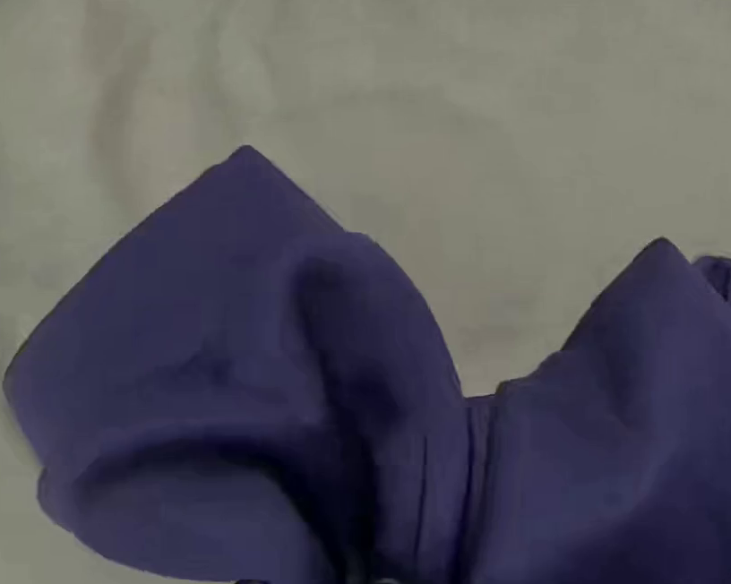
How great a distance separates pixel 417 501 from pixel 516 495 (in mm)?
20

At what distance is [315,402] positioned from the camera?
9.5cm

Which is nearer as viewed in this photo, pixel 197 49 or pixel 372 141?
pixel 372 141

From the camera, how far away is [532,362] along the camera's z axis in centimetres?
13.5

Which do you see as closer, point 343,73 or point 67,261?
point 67,261

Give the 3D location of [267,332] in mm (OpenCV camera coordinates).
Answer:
(-19, 8, 98)

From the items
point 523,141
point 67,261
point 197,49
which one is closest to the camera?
point 67,261

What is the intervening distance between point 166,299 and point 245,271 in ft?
0.061

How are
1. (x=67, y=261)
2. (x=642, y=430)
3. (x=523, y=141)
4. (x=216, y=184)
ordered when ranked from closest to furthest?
(x=642, y=430), (x=216, y=184), (x=67, y=261), (x=523, y=141)

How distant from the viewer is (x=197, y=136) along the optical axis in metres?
0.182

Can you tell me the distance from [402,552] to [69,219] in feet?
0.514

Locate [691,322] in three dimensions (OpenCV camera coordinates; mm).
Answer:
(78, 5, 107)

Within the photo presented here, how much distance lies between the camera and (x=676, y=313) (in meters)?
0.109

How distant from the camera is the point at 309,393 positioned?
9.5 centimetres

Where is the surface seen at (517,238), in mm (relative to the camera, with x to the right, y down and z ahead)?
(48, -17, 156)

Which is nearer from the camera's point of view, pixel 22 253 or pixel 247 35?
pixel 22 253

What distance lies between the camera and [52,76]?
21.6cm

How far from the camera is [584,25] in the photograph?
229 millimetres

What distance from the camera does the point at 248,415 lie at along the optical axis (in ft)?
0.300

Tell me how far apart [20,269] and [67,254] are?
0.066 ft

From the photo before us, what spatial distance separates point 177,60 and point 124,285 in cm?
15.1

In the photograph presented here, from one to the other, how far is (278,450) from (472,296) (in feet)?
0.254

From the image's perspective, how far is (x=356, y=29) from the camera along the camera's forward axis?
0.720ft
